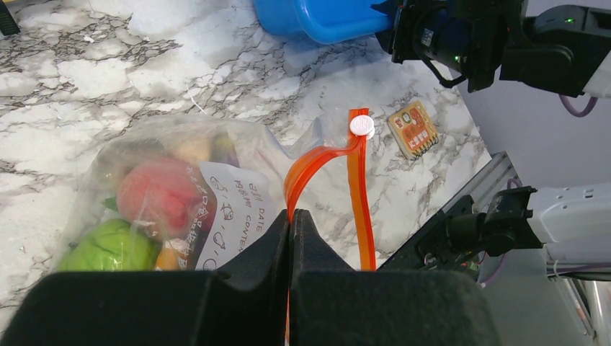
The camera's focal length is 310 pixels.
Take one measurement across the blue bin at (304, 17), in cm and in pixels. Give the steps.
Real span ≈ 17.6 cm
Opposite edges: (260, 21), (392, 21)
Apparent span = 392 - 260 = 132 px
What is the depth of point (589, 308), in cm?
77.7
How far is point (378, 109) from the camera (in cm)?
52.9
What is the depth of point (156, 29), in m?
0.355
